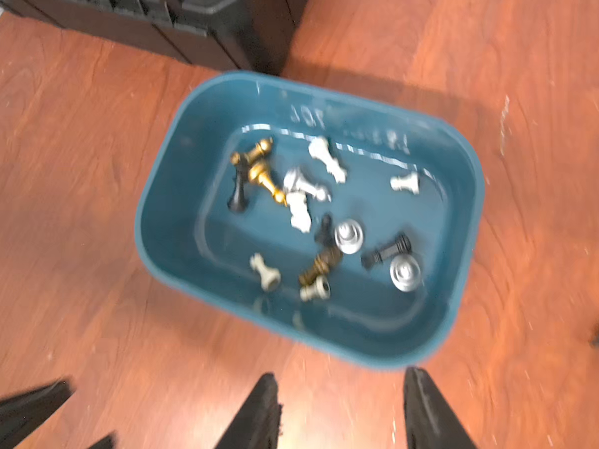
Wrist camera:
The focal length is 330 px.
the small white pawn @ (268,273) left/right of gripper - left
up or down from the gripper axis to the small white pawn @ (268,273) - down
